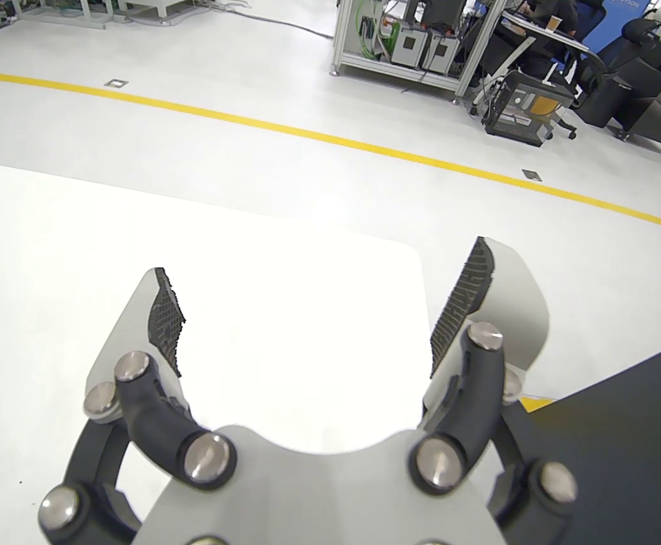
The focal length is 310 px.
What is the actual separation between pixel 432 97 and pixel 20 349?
3.21 m

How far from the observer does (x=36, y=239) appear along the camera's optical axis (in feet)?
1.19

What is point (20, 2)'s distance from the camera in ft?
8.89

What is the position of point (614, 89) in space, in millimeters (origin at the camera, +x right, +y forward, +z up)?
(2835, 2755, 1812)

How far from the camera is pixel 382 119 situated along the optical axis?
7.349ft

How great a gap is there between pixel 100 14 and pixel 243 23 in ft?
4.74

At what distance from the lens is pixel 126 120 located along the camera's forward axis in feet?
5.73

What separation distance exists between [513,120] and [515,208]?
1073 mm

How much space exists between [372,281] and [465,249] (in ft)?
4.16

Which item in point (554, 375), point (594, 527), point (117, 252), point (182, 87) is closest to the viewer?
point (117, 252)

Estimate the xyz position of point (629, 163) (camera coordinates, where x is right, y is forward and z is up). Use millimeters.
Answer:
(2851, 2706, 1021)

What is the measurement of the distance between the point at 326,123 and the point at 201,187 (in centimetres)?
102.9

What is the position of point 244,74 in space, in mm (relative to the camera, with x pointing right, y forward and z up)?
(-722, 2383, 1609)

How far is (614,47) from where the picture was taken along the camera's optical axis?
249.2cm

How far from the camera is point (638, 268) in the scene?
170.0 centimetres

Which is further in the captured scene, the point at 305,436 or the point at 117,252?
the point at 117,252

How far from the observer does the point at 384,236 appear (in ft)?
4.83

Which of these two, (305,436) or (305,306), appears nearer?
(305,436)

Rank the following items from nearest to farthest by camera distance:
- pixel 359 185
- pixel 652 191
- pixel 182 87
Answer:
pixel 359 185 < pixel 182 87 < pixel 652 191

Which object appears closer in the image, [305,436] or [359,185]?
[305,436]

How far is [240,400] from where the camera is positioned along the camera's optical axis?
0.972ft

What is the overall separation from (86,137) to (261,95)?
45.42 inches

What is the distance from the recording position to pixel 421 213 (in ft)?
5.33
